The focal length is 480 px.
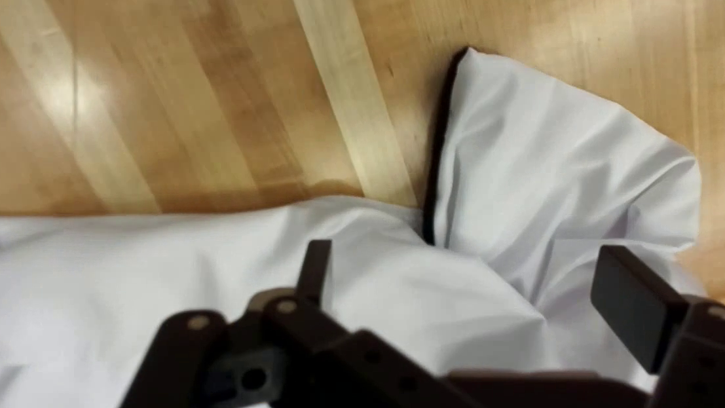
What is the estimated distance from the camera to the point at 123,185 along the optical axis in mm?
260

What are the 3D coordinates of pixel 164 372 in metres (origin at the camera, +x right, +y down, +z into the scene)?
(-0.038, 0.033, 0.094)

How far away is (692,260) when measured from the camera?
307 millimetres

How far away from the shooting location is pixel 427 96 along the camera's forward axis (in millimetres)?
248

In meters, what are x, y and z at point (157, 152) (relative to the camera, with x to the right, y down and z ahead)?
(-0.106, -0.027, 0.254)

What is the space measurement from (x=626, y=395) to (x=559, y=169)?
177mm

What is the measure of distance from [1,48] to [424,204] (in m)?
0.219

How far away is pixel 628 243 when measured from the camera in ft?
0.812

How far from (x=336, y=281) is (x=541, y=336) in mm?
112

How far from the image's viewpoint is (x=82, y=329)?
24.9 centimetres

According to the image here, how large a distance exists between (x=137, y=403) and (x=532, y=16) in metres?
0.233

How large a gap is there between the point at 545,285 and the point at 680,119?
0.391 feet

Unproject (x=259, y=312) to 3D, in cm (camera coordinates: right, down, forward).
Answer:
(-2.6, 2.8, 12.2)

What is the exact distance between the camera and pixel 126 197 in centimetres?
26.2

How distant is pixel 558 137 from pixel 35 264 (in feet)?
0.880

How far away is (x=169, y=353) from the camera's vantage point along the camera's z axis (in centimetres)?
10.0

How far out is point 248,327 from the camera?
0.116 m

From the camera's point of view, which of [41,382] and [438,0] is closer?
[438,0]

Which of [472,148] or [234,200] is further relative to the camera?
[234,200]

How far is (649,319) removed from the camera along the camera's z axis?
128 millimetres
